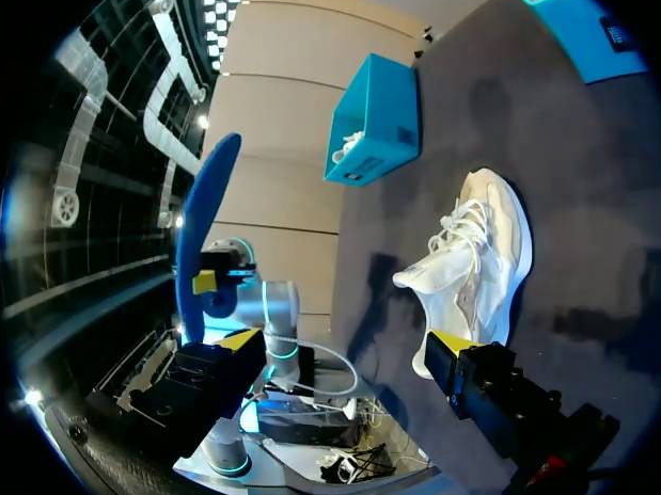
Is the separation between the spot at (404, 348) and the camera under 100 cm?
yes
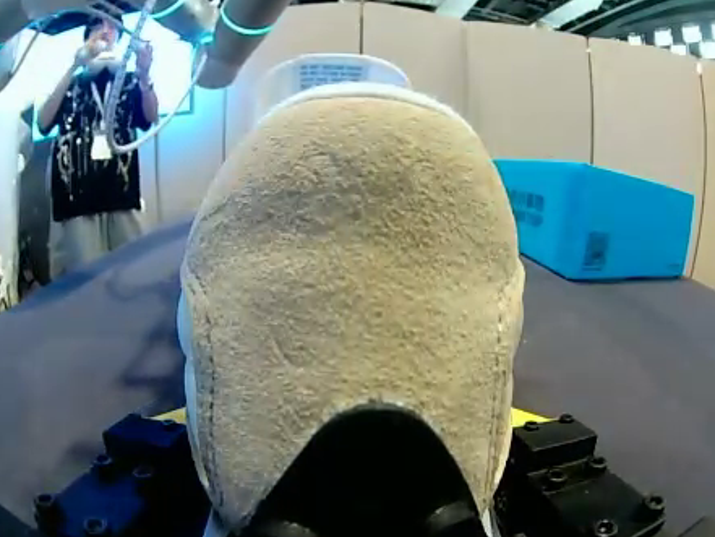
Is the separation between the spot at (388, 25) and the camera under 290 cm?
yes
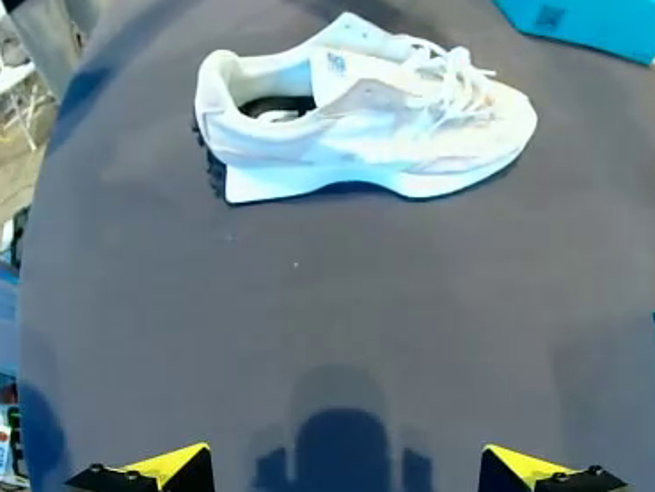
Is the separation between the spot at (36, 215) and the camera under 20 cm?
no
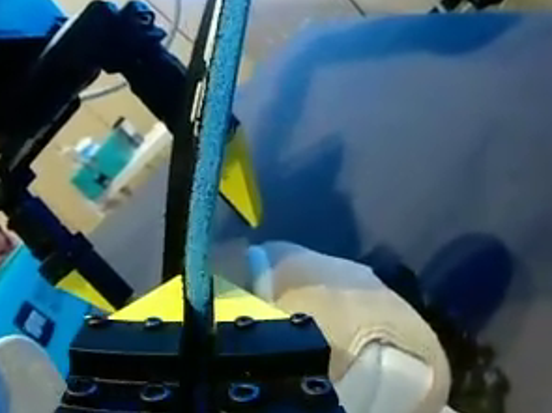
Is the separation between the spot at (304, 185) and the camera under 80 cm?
yes
